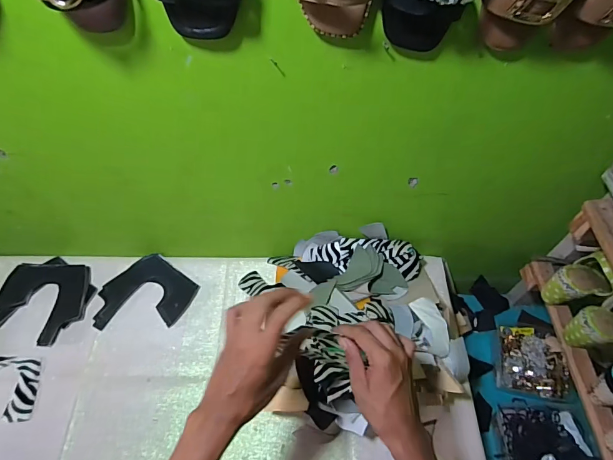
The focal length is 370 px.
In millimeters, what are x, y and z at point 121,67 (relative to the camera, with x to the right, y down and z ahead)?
(-242, -213, 501)

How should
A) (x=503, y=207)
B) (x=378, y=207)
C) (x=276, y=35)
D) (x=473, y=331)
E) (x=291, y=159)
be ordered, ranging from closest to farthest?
(x=276, y=35)
(x=291, y=159)
(x=378, y=207)
(x=503, y=207)
(x=473, y=331)

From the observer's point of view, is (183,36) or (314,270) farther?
(314,270)

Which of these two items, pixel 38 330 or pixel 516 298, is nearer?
pixel 38 330

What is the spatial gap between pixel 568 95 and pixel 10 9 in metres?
0.74

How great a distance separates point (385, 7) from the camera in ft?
1.38

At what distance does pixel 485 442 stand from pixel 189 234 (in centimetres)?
80.3

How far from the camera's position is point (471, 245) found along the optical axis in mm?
1005

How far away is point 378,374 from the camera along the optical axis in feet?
1.30

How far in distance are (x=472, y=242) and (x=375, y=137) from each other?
52.9cm

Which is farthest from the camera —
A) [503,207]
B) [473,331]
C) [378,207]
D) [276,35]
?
[473,331]

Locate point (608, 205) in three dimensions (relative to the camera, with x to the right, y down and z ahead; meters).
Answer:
(0.508, -0.041, 0.607)

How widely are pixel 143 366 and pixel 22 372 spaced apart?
0.24 meters

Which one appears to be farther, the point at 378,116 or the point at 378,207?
the point at 378,207

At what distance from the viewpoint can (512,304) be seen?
3.232 feet

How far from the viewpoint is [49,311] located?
83.5 cm

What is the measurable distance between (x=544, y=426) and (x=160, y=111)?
0.95m

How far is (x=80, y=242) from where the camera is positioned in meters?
0.87

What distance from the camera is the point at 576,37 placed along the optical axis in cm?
43.0

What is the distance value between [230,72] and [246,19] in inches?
3.22

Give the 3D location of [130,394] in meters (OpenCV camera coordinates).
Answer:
(-0.344, 0.321, 0.748)

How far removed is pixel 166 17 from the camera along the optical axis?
43.9cm

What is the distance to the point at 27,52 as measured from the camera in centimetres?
49.4
